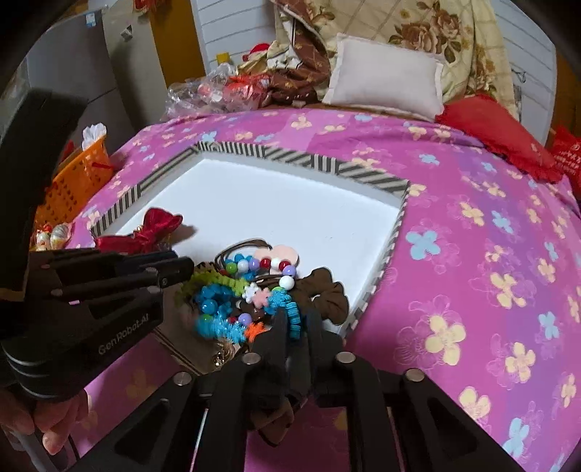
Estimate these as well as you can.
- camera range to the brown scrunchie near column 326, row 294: 14 cm
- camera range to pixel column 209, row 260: 20 cm
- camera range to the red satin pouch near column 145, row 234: 19 cm
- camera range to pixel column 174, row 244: 22 cm
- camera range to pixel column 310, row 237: 20 cm
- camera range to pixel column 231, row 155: 30 cm
